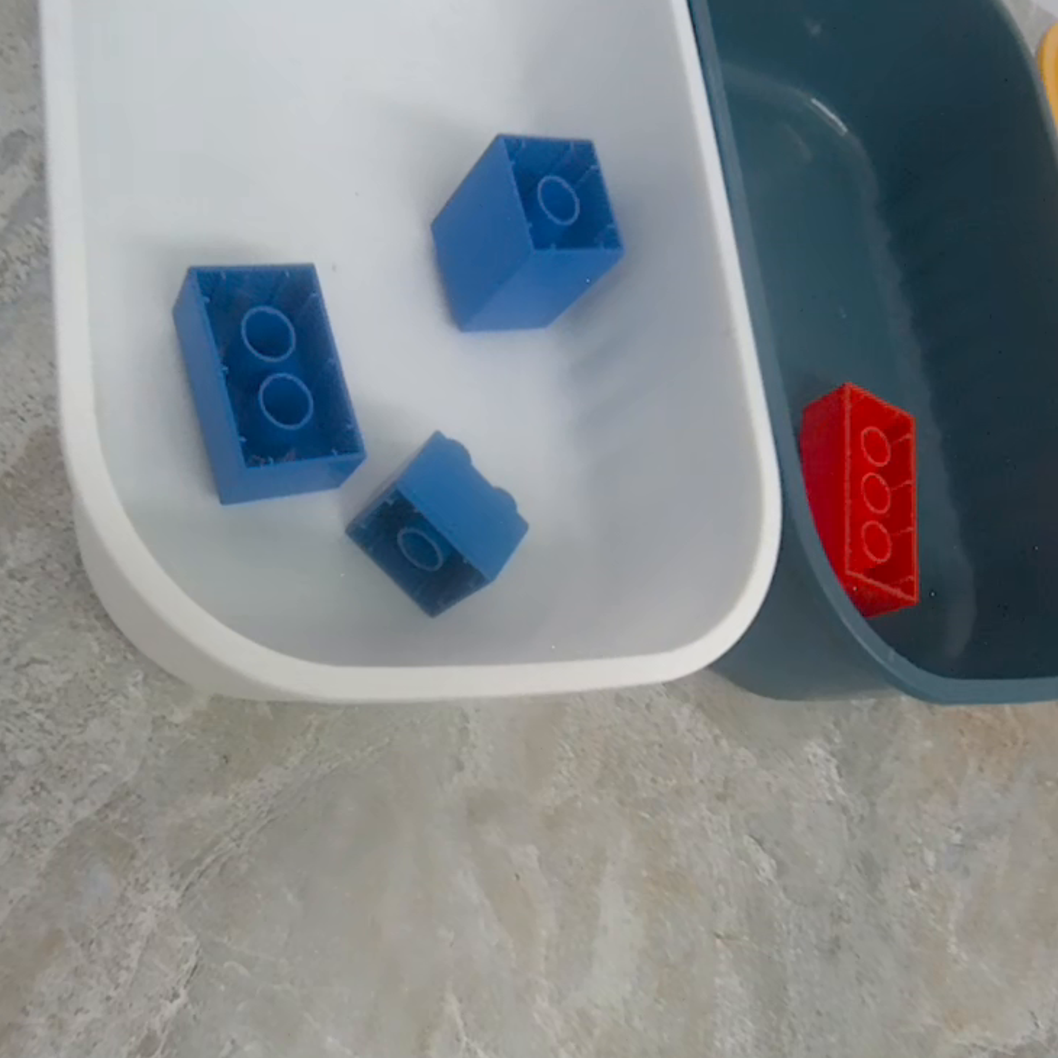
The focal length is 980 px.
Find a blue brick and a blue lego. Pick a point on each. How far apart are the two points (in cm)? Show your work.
Blue brick: pixel (439, 526), depth ≈ 22.8 cm
Blue lego: pixel (526, 231), depth ≈ 24.5 cm
Gap in the image plane ≈ 7.5 cm
Depth gap = 24.5 - 22.8 = 1.7 cm
Straight-line distance = sqrt(gap in the image plane^2 + depth gap^2) = sqrt(7.5^2 + 1.7^2) = 7.7 cm
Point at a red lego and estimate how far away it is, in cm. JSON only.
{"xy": [855, 431], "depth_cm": 32.7}
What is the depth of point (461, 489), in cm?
23.2
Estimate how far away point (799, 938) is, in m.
0.290
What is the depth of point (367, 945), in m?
0.232
